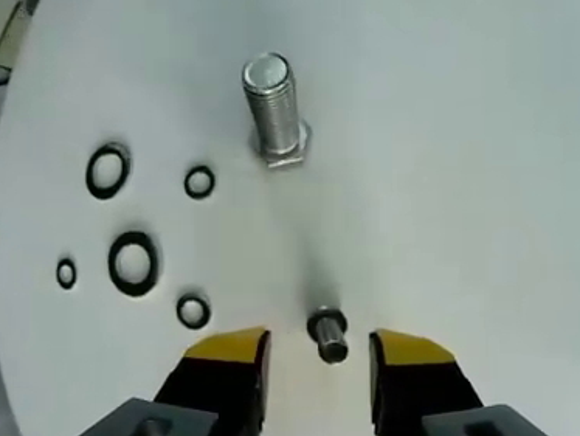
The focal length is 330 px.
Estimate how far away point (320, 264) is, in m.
0.16
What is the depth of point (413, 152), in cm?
17.5
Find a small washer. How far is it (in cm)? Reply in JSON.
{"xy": [101, 191], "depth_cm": 17.0}
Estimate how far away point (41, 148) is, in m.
0.18
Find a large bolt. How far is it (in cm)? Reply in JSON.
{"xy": [267, 75], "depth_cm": 11.2}
